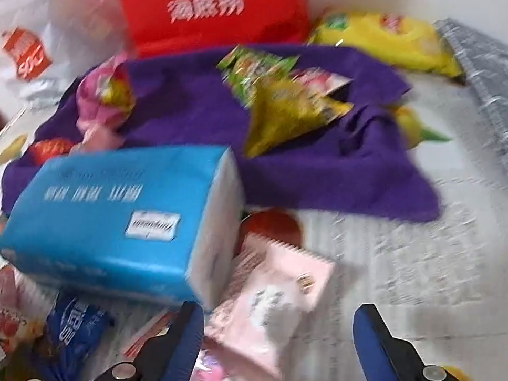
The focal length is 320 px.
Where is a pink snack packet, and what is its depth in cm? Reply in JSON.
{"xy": [278, 283], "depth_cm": 16.3}
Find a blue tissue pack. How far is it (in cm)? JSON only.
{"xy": [144, 224], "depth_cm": 14.7}
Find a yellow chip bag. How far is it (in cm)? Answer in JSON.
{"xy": [409, 43], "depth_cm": 32.2}
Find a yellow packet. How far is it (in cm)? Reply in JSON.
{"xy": [284, 110], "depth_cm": 22.3}
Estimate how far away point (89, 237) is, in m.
0.146
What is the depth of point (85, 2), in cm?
30.3
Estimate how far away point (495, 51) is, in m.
0.331
